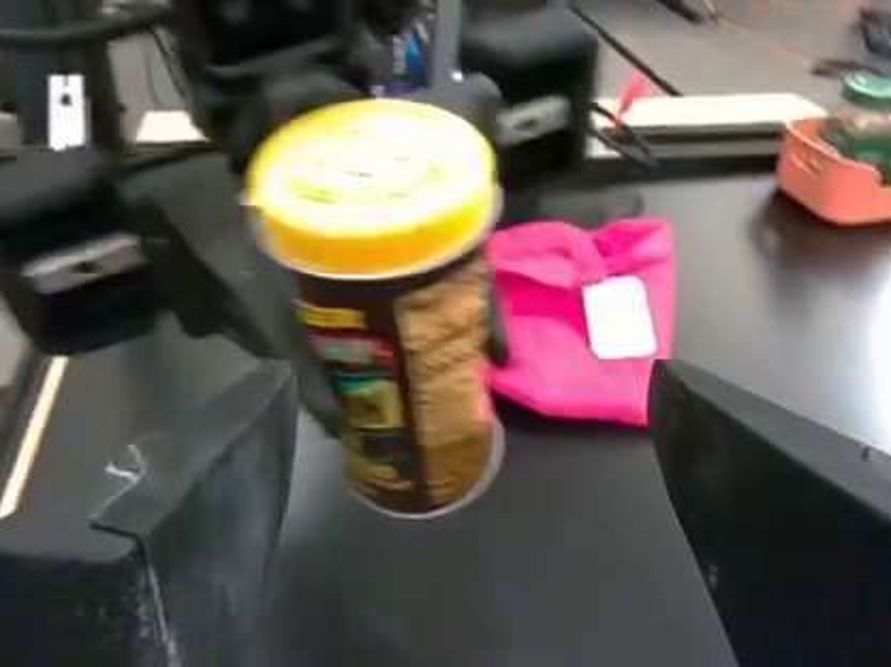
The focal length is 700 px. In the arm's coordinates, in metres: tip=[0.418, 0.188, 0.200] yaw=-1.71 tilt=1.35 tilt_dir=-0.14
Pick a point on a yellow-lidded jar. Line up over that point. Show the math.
Yellow-lidded jar: at (372, 189)
Spot straight below the gripper: below the image
Offset right in the image: about -0.019 m
Offset up in the image: about 0.038 m
Image right, in the arm's axes = (cos(yaw), sin(yaw)) = (cos(-1.71), sin(-1.71)) = (-0.139, -0.990)
Image up, in the arm's axes = (-sin(yaw), cos(yaw)) = (0.990, -0.139)
Move = offset right * image right + offset up * image up = -0.019 * (-0.139, -0.990) + 0.038 * (0.990, -0.139) = (0.040, 0.014) m
Goal = tip + move = (0.418, 0.188) + (0.040, 0.014) = (0.458, 0.202) m
Length of the move = sqrt(0.040^2 + 0.014^2) = 0.042 m
Lined up to begin with (within 0.02 m)? 0.042 >= 0.02, so no
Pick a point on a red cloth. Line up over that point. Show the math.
Red cloth: at (552, 257)
Spot straight below the gripper: below the image
Offset right in the image: about 0.071 m
Offset up in the image: about 0.284 m
Image right, in the arm's axes = (cos(yaw), sin(yaw)) = (cos(-1.71), sin(-1.71)) = (-0.139, -0.990)
Image up, in the arm's axes = (-sin(yaw), cos(yaw)) = (0.990, -0.139)
Move = offset right * image right + offset up * image up = 0.071 * (-0.139, -0.990) + 0.284 * (0.990, -0.139) = (0.271, -0.110) m
Goal = tip + move = (0.418, 0.188) + (0.271, -0.110) = (0.689, 0.078) m
Length of the move = sqrt(0.271^2 + (-0.110)^2) = 0.292 m
Lined up to begin with (within 0.02 m)? 0.292 >= 0.02, so no
